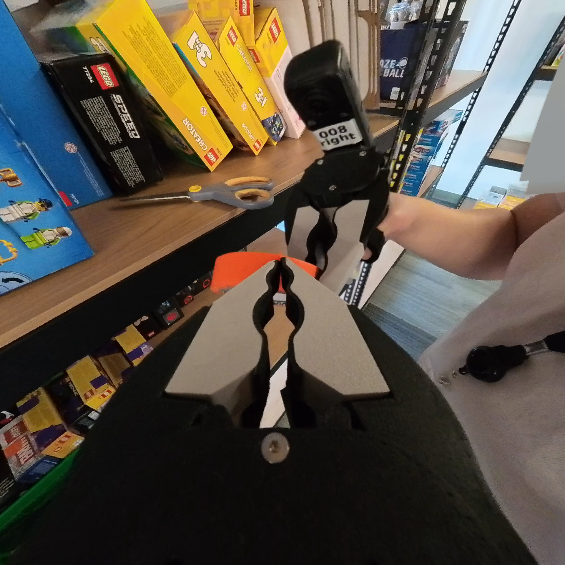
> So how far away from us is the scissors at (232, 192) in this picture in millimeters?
313 mm
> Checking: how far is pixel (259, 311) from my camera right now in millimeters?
97 mm
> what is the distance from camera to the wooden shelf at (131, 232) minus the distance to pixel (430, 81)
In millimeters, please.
-384 mm
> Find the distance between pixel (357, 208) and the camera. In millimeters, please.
195 mm
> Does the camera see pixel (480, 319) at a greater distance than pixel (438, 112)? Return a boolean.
False
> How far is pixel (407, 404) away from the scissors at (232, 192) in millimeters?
309 mm
